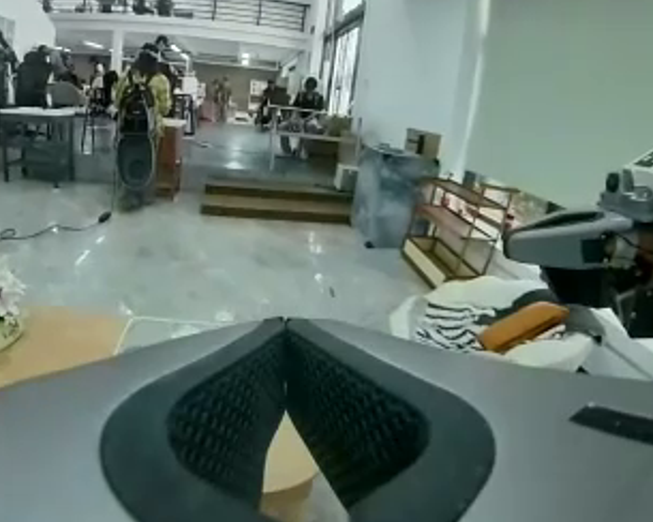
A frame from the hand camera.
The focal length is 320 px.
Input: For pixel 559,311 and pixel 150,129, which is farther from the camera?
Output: Pixel 150,129 is the farther one.
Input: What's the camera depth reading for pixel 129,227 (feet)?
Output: Maybe 7.7 ft.
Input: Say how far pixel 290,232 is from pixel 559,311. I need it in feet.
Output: Around 7.0 ft.
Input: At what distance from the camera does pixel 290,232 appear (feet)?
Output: Its depth is about 9.6 ft.
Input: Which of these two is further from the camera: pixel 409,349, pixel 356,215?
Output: Looks like pixel 356,215.
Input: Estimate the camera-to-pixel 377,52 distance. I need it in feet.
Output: Around 11.8 ft.
